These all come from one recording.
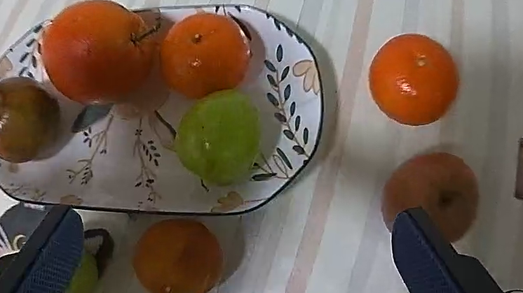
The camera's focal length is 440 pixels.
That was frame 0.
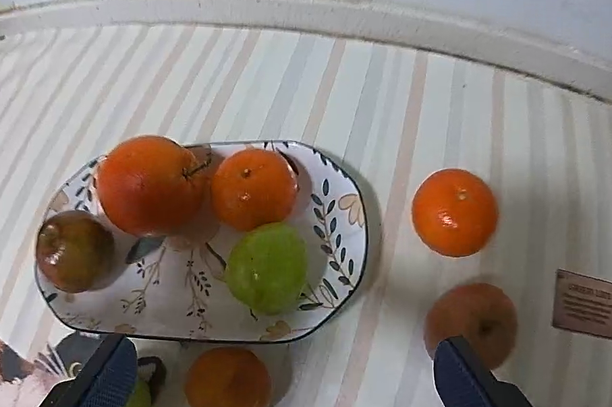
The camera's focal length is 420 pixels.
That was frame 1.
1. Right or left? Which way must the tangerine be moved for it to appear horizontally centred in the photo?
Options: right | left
left
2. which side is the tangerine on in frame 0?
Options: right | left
right
